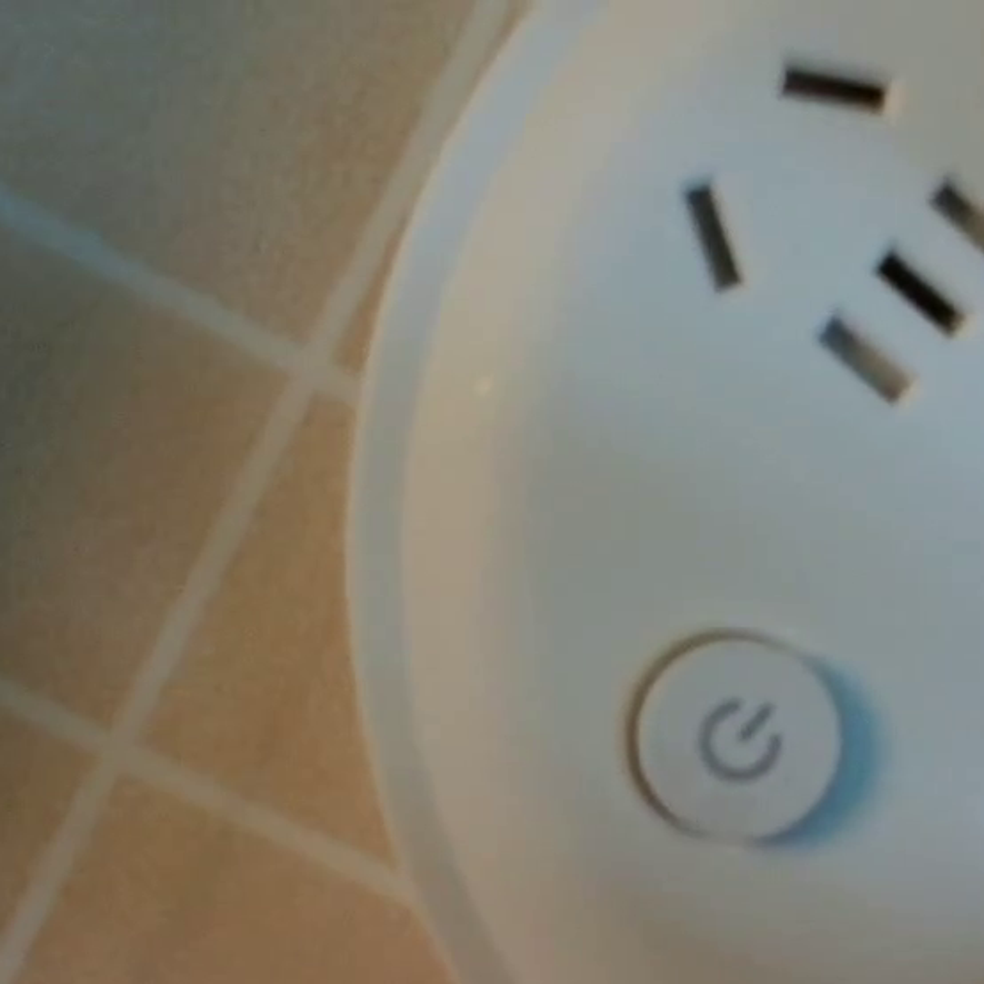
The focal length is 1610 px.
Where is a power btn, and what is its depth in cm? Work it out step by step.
Position in the image: (738, 738)
Endpoints: (644, 695), (830, 788)
Apparent span = √((830 - 644)² + (788 - 695)²) = 208 px
Real span ≈ 1.5 cm
Depth = focal length × real span / apparent span = 1610 × 1.5 / 208 = 11.6 cm
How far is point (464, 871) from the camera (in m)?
0.121
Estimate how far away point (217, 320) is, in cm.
14.2
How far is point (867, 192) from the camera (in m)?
0.114
